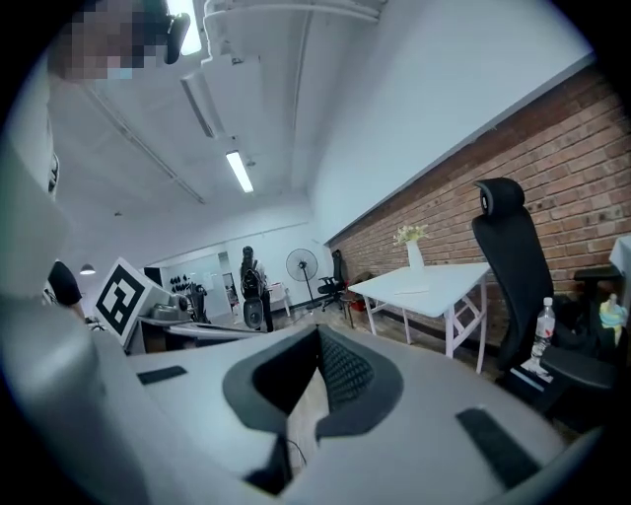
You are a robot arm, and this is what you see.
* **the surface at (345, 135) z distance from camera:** 1.6 meters.
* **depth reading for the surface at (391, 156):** 1.1 meters.
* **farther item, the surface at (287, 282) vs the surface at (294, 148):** The surface at (287, 282).
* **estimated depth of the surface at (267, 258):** 3.7 meters.
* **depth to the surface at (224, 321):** 3.5 meters.
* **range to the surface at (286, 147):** 2.5 meters.
